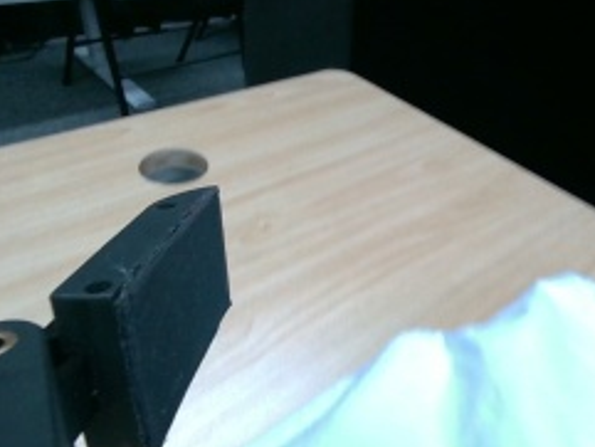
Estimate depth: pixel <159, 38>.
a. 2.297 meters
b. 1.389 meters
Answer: a.
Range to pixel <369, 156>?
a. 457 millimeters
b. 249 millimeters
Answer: a.
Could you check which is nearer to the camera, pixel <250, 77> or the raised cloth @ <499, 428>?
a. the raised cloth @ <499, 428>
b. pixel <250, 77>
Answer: a.
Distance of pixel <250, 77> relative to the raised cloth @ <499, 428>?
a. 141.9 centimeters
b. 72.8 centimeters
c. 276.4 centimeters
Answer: a.
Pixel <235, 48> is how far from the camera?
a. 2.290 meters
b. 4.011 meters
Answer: a.
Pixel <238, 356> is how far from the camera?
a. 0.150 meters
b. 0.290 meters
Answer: b.
